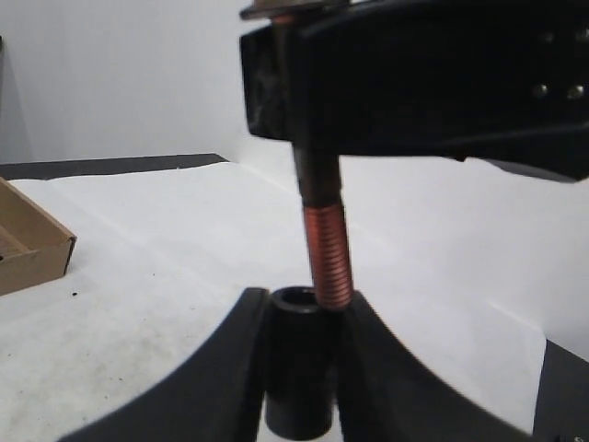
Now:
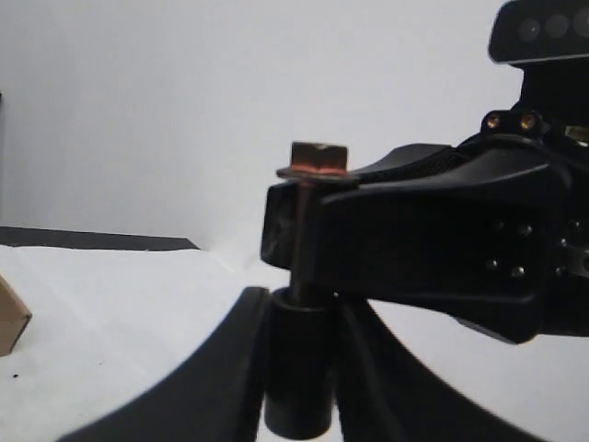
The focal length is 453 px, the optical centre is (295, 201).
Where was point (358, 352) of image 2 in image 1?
on the gripper
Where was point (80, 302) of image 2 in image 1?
[122, 222]
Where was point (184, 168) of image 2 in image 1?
[198, 81]
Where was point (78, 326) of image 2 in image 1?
[125, 244]
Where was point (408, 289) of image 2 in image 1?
moved
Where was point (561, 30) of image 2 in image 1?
out of view
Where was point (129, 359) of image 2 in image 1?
[180, 268]
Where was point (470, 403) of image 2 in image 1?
on the gripper
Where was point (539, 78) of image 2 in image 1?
moved
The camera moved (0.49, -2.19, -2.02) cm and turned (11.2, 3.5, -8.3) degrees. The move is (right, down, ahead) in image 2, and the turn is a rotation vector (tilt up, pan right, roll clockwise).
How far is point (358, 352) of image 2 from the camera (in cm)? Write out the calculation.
In image 1: it moves with the camera, so can't triangulate
Depth ≈ 8.6 cm
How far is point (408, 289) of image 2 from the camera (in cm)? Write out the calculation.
In image 1: it moved, so can't triangulate
Depth ≈ 11.3 cm
